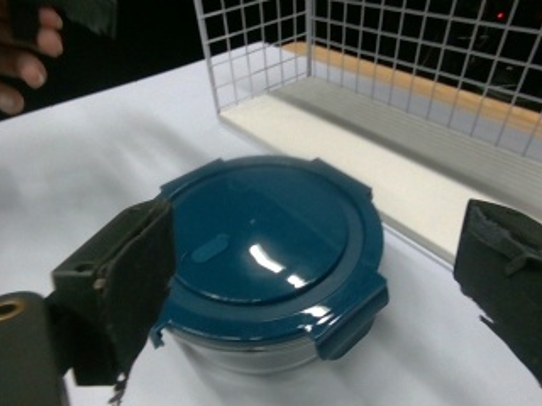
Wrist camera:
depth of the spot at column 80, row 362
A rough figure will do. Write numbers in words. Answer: Sixty-four millimetres
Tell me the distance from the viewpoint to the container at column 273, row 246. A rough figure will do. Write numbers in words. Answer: Two hundred millimetres
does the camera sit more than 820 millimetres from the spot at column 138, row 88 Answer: No
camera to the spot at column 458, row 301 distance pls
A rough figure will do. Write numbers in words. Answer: Two hundred forty-three millimetres
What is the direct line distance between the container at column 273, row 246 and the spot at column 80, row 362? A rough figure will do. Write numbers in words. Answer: One hundred forty millimetres
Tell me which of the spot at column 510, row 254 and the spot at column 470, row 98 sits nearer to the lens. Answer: The spot at column 510, row 254
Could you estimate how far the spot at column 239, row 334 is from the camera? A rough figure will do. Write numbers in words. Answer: One hundred sixty-four millimetres
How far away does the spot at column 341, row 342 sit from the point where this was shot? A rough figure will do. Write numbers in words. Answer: One hundred seventy-one millimetres
